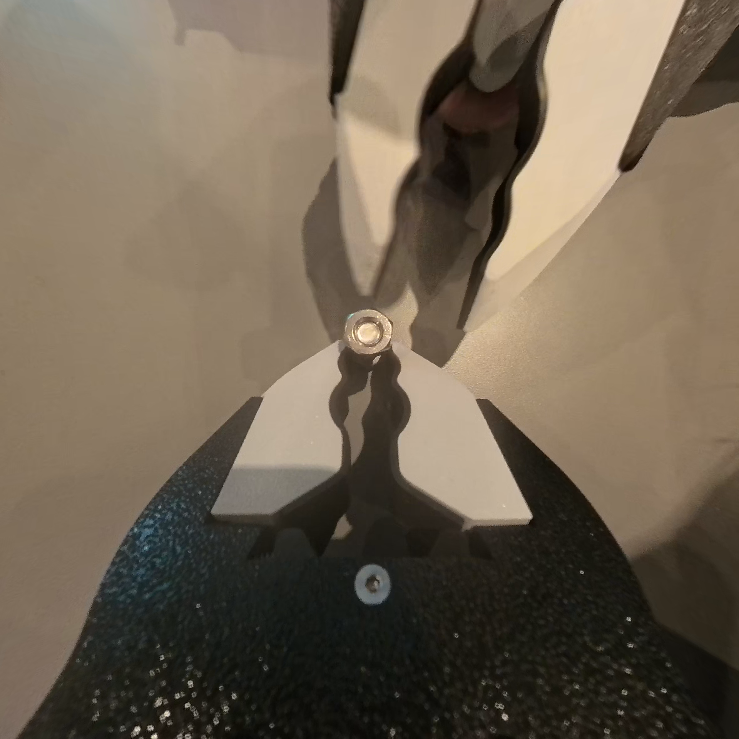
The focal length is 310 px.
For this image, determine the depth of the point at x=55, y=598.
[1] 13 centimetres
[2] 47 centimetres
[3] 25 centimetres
1
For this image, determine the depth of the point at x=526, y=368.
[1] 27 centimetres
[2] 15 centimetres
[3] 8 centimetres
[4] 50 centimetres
2
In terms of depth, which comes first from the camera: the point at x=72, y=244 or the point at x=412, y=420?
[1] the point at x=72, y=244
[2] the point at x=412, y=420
2
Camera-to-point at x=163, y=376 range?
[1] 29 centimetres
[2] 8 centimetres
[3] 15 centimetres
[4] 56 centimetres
3
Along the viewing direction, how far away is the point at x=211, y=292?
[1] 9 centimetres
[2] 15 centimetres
2
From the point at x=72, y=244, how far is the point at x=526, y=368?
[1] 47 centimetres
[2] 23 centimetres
2
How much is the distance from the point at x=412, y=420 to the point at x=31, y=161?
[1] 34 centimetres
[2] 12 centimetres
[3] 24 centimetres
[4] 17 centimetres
3
